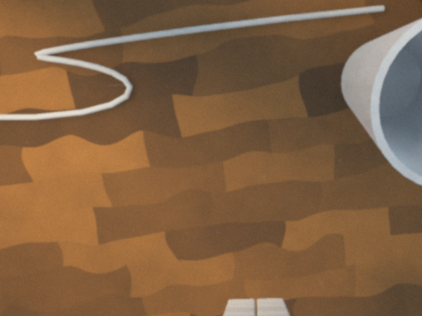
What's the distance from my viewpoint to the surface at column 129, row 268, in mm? ~257 mm.
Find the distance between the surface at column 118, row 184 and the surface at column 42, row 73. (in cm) ~7.6 cm.
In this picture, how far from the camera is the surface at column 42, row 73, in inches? ~8.9 in.
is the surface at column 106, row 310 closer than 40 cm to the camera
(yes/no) Yes.
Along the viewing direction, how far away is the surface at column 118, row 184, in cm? ~24.1 cm.
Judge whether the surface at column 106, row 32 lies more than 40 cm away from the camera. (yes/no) No.
